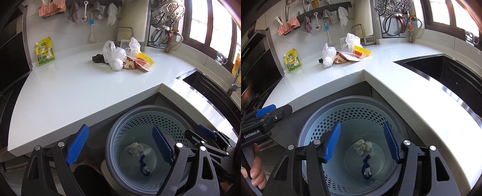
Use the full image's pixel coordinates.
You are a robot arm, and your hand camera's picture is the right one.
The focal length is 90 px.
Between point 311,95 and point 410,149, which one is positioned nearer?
point 410,149

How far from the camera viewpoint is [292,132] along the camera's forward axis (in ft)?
0.840

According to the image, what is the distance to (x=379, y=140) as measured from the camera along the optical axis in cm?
34.3

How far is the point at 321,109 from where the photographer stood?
0.836 ft

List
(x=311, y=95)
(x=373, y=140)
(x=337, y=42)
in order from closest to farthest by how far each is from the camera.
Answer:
(x=311, y=95), (x=373, y=140), (x=337, y=42)

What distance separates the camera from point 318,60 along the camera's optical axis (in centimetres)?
51.0

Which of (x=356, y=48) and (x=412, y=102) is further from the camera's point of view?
(x=356, y=48)

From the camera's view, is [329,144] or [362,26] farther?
[362,26]

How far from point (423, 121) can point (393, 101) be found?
72 millimetres

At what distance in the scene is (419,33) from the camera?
44.9 cm

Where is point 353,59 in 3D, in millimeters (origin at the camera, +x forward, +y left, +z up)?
(291, 30, 147)

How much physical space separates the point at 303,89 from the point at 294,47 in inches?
23.93

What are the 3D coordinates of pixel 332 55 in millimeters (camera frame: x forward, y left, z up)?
(298, 107, 174)

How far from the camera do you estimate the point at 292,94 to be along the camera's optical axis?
0.755 feet

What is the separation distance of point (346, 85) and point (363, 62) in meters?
0.102

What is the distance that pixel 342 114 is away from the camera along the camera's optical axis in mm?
299

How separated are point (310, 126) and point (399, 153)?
250 millimetres

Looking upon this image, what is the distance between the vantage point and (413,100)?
128mm

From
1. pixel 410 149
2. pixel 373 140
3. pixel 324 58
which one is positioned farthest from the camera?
pixel 373 140

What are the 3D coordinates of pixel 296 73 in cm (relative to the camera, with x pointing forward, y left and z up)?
(44.4, 40.3, 18.4)

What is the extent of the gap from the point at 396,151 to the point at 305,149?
8.2 centimetres

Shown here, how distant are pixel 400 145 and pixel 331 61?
325 millimetres

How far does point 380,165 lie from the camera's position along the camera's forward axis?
326 mm
